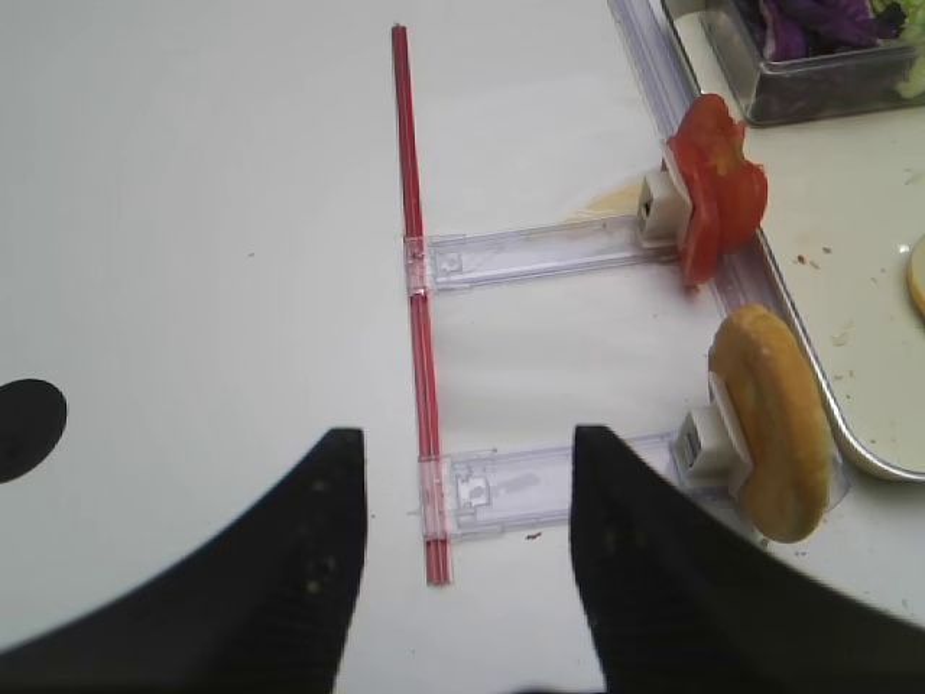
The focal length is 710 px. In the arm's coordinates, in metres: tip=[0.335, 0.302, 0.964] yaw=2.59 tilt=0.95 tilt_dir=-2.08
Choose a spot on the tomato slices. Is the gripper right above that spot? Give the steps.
Tomato slices: pixel (717, 198)
Where the gripper would land: (492, 656)
Offset right in the picture: about 0.121 m
Offset up in the picture: about 0.201 m
Picture right, in the arm's axes = (cos(yaw), sin(yaw)) = (cos(2.59), sin(2.59)) = (-0.852, 0.524)
Picture up, in the arm's axes = (-sin(yaw), cos(yaw)) = (-0.524, -0.852)
Move = offset right * picture right + offset up * picture up = 0.121 * (-0.852, 0.524) + 0.201 * (-0.524, -0.852) = (-0.208, -0.108) m
New position = tip + move = (0.335, 0.302) + (-0.208, -0.108) = (0.127, 0.194) m
Length of the move = sqrt((-0.208)^2 + (-0.108)^2) = 0.234 m
Lined up (within 0.02 m)? 0.234 >= 0.02, so no
